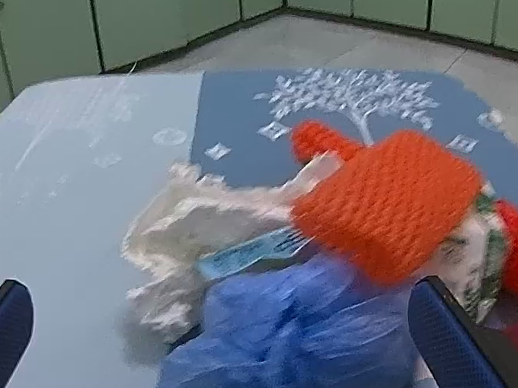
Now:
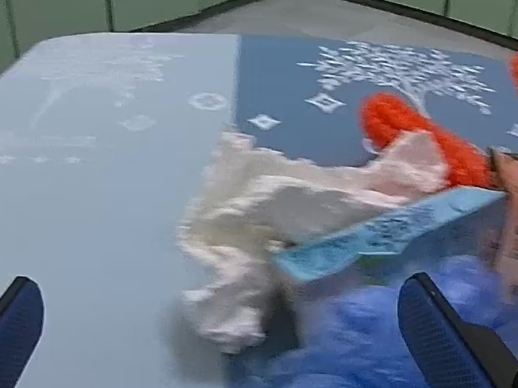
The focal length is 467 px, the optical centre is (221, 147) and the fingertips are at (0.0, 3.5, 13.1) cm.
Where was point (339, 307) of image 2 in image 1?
[218, 289]
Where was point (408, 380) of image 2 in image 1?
[265, 341]
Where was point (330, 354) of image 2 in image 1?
[209, 323]
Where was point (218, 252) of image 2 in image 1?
[152, 259]
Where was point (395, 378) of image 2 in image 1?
[255, 339]
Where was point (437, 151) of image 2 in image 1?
[339, 169]
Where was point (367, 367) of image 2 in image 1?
[234, 331]
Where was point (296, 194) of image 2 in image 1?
[209, 212]
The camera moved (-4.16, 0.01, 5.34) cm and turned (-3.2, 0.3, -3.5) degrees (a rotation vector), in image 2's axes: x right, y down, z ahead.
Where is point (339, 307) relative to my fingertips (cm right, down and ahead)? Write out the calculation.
In image 1: (218, 289)
Lens distortion: large, but it has little effect on this depth
Corrected for the turn = (218, 289) rotated by (3.2, -0.3, 3.5) degrees = (208, 260)
Disparity in x = 208 - 339 = -131 px
Pixels from centre = 208 - 221 = -13 px
Depth = (focal length · move right - pixels from centre · move ahead) / disparity = (467 · (-4.16) - (-13) · 5.34) / (-131) = (-1942.72 - (-69.42)) / (-131) = -1873.3 / (-131) = 14.3 cm
Right of the camera ≈ 3.9 cm
Down from the camera ≈ 5.3 cm
From the fingertips = (right, down, depth) - fingertips = (3.9, 5.3, 14.3) - (0.0, 3.5, 13.1) = (3.9, 1.8, 1.2) cm
Between the fingers? no
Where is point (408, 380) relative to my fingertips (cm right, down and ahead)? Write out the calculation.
In image 1: (265, 341)
Lens distortion: too large to triangulate
Depth ≈ 11.7 cm
Right of the camera ≈ 5.5 cm
Down from the camera ≈ 6.9 cm
From the fingertips = (right, down, depth) - fingertips = (5.5, 6.9, 11.7) - (0.0, 3.5, 13.1) = (5.5, 3.4, -1.4) cm
Between the fingers? no
